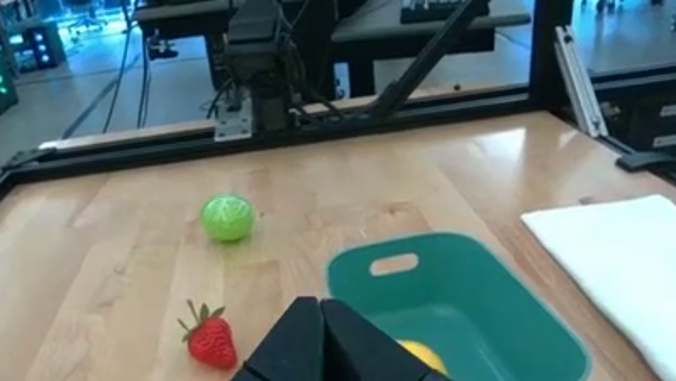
point column 632, row 39/point column 360, row 183 farther from lens	Point column 632, row 39
distance camera to point column 537, row 175	59.5 centimetres
point column 354, row 38 distance from viewpoint	108.8 centimetres
point column 600, row 358 camera depth	34.6 centimetres
depth reading for point column 566, row 112	74.6 centimetres
depth to point column 470, row 198	55.6 centimetres
direct distance point column 537, row 175–point column 600, row 358	27.9 centimetres
Distance (point column 354, row 38, point column 470, row 198)	61.9 centimetres
